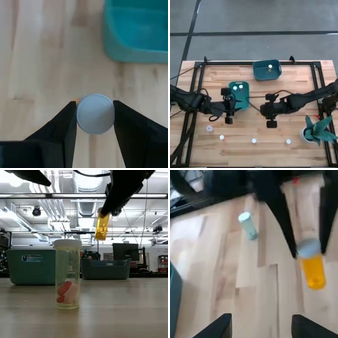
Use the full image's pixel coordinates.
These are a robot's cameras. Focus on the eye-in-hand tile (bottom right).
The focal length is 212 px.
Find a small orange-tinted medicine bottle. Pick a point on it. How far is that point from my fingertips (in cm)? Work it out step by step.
Where the fingertips would meet: pixel (263, 322), depth: about 11.0 cm
Small orange-tinted medicine bottle: pixel (314, 270), depth: about 23.6 cm
Forward = object depth - fingertip depth = 23.6 - 11.0 = 12.6 cm
Right of the fingertips: about 6.9 cm
Down from the fingertips: about -3.7 cm
Distance = sqrt(forward^2 + right^2 + down^2) = sqrt(12.6^2 + 6.9^2 + (-3.7)^2) = 14.8 cm
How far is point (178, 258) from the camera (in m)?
0.55
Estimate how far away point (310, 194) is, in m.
0.49
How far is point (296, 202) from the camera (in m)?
0.50
